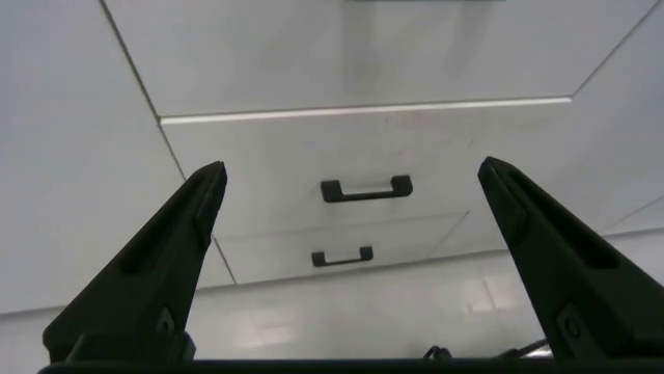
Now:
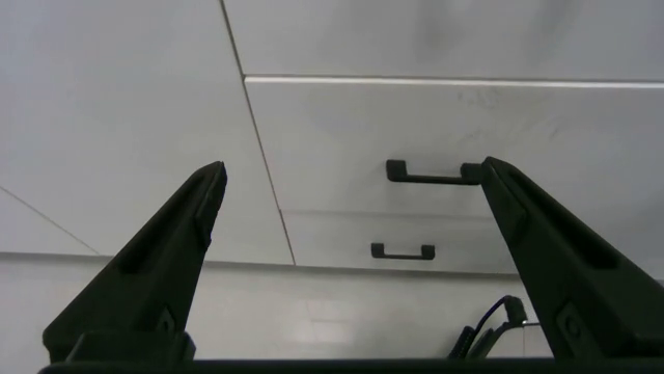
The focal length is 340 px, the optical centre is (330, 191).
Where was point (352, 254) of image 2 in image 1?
[293, 264]
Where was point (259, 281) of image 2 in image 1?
[199, 303]
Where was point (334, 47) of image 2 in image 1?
[257, 84]
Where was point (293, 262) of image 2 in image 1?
[233, 281]
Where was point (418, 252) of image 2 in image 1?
[357, 255]
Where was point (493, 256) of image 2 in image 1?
[424, 247]
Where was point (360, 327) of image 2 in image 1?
[309, 332]
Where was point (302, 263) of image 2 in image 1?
[242, 281]
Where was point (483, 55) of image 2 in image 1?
[404, 85]
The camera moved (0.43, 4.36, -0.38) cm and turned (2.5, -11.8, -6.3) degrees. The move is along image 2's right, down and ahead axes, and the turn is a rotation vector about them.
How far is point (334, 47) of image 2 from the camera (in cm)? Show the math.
In image 1: (257, 84)
Lens distortion: small
With the camera's turn undone = (257, 84) rotated by (-2.5, 11.8, 6.3) degrees = (339, 99)
Parallax in y = 99 - 47 = 52 px
Pixels from centre = 99 - 191 = -92 px
Depth = (focal length × move down - pixels from centre × move ahead) / parallax = (340 × 4.36 - (-92) × (-0.38)) / 52 = (1482.4 - 34.96) / 52 = 1447.44 / 52 = 27.8 cm
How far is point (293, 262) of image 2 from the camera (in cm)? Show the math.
In image 1: (233, 281)
Lens distortion: small
With the camera's turn undone = (233, 281) rotated by (-2.5, 11.8, 6.3) degrees = (295, 286)
Parallax in y = 286 - 262 = 24 px
Pixels from centre = 286 - 191 = 95 px
Depth = (focal length × move down - pixels from centre × move ahead) / parallax = (340 × 4.36 - 95 × (-0.38)) / 24 = (1482.4 - (-36.1)) / 24 = 1518.5 / 24 = 63.3 cm
